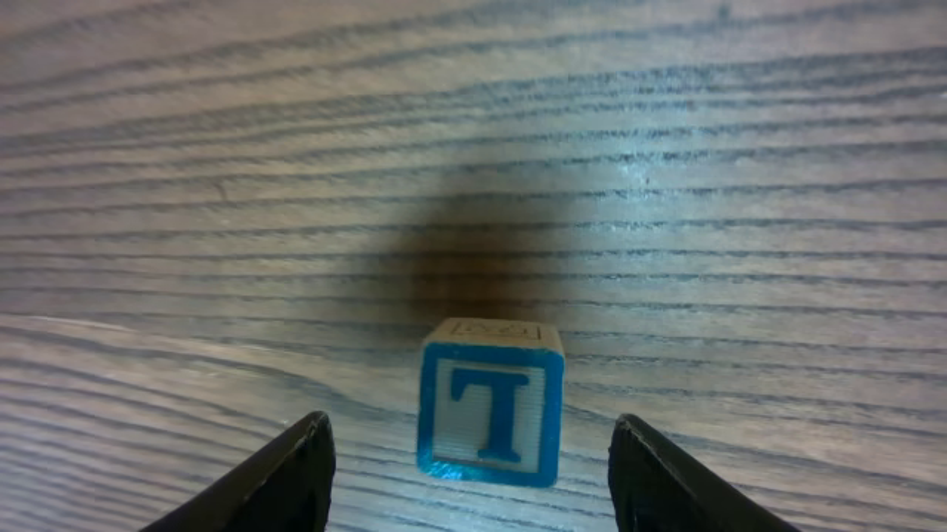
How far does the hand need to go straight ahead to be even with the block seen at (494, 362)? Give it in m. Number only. 0.008
